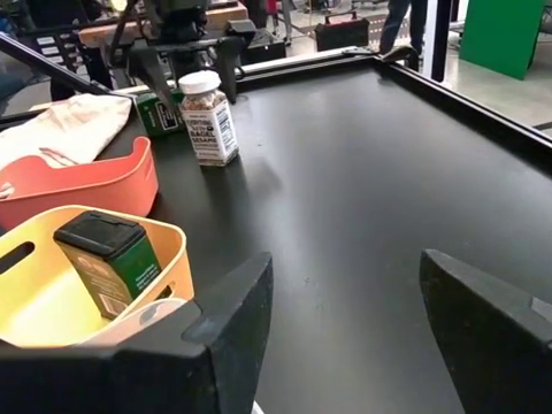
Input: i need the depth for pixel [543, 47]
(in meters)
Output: roughly 3.60 m
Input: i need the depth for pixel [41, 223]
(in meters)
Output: roughly 0.34 m
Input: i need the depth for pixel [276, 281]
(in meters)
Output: roughly 0.32 m
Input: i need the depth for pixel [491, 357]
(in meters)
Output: roughly 0.07 m
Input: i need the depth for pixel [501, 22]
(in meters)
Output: roughly 3.08 m
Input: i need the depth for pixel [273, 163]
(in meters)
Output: roughly 0.50 m
